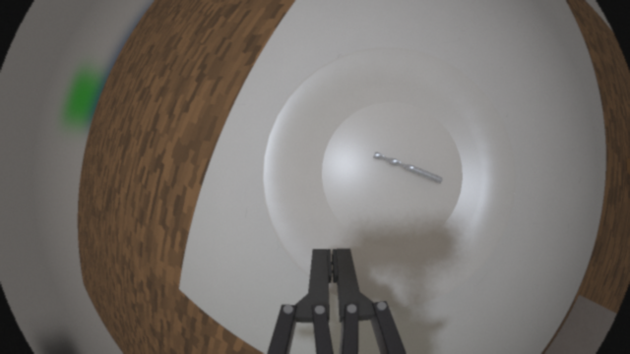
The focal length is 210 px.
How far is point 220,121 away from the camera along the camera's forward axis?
3.595ft

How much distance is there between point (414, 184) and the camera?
0.15 meters

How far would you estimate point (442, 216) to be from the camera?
144mm

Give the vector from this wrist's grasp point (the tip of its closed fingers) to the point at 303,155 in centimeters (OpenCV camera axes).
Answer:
(-1.9, -6.5, 4.8)

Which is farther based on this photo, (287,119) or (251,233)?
(251,233)

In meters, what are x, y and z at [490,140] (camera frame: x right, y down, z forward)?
(0.145, -0.031, 0.125)

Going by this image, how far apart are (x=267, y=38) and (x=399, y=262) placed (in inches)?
54.29

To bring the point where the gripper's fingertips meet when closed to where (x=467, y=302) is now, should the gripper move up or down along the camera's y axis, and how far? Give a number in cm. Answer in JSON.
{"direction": "down", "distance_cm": 7.0}

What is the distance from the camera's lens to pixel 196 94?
118.4 cm

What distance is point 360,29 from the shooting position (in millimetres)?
179

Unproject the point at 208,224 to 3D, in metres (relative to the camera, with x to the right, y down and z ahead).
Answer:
(-0.118, 0.053, 0.202)

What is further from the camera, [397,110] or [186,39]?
[186,39]

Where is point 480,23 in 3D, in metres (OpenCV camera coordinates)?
(0.203, -0.189, 0.142)

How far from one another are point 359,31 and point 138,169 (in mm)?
1940

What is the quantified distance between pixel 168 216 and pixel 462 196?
1.54 m

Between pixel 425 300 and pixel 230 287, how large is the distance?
0.626 feet

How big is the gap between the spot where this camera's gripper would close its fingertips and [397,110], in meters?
0.13

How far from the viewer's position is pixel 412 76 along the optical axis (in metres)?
0.15

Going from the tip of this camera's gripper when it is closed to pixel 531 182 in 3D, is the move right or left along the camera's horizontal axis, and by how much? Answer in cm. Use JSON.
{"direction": "right", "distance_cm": 20.3}

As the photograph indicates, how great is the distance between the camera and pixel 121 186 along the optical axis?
1.40 meters

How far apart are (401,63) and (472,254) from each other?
168 millimetres

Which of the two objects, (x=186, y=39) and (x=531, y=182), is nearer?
(x=531, y=182)

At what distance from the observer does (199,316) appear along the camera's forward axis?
104.8 cm

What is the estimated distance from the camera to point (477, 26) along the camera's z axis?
14.4 cm

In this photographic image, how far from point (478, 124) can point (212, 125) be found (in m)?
1.27
